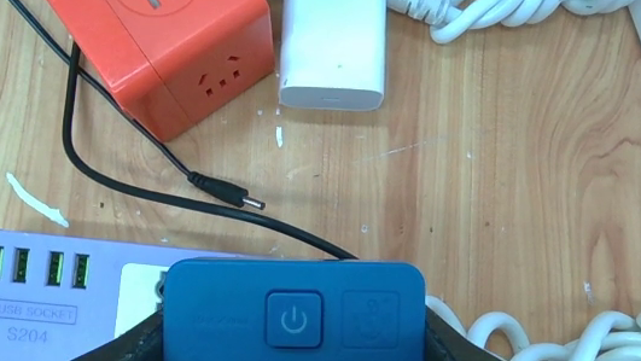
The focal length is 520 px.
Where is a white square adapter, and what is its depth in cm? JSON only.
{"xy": [336, 12], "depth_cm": 20.1}
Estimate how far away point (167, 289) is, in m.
0.114
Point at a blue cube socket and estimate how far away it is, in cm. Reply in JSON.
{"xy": [292, 335], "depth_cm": 11.2}
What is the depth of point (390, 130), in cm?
22.7
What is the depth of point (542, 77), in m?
0.231
